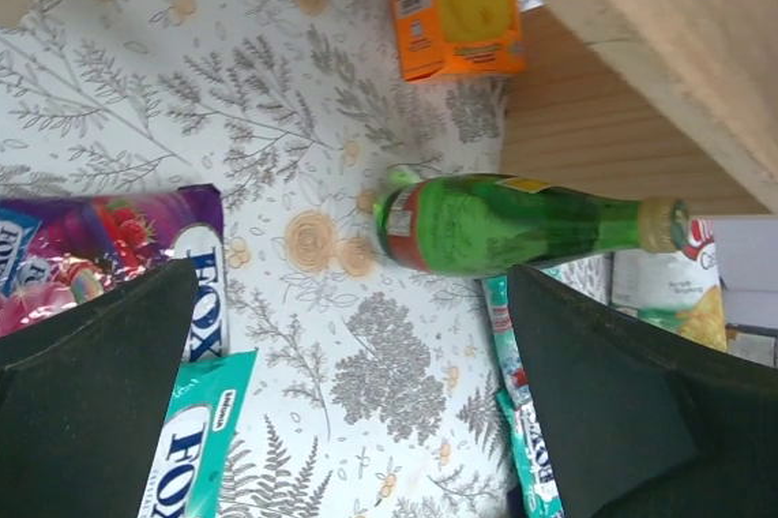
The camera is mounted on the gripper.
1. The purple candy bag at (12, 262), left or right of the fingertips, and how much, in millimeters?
135 millimeters to the left or so.
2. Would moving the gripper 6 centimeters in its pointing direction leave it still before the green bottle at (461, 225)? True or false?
True
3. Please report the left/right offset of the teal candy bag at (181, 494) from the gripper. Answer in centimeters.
8.2 centimeters to the left to line up with the teal candy bag at (181, 494).
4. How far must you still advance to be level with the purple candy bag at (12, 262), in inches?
1.4 inches.
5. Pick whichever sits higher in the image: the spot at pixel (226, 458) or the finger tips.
The finger tips are higher in the image.
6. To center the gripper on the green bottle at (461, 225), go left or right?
For the green bottle at (461, 225), it's right.
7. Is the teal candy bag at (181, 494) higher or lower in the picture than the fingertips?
In the picture, the teal candy bag at (181, 494) appears lower than the fingertips.
